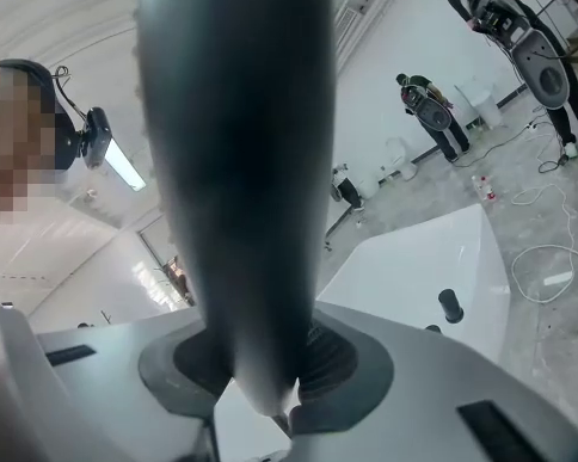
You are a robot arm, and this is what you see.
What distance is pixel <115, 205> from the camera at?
6.8 ft

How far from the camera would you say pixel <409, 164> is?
10.2 ft

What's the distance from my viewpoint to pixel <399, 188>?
10.6 ft

